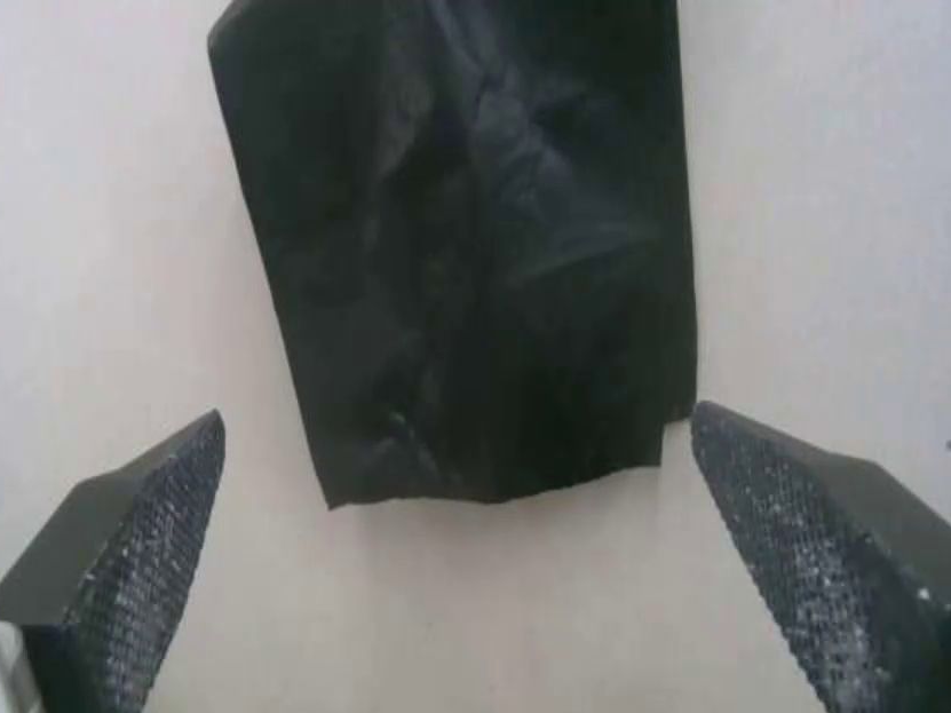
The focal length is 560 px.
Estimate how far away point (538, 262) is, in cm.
38.4
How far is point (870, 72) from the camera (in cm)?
33.1
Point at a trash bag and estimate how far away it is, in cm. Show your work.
Pixel: (462, 167)
Edge pixels: (262, 257), (690, 230)
Size in pixels = √((690 − 262)² + (257 − 230)²) = 429 px
Physical size ≈ 31.1 cm
Depth = focal length × physical size / size in pixels = 560 × 31.1 / 429 = 40.6 cm
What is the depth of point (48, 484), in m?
0.72
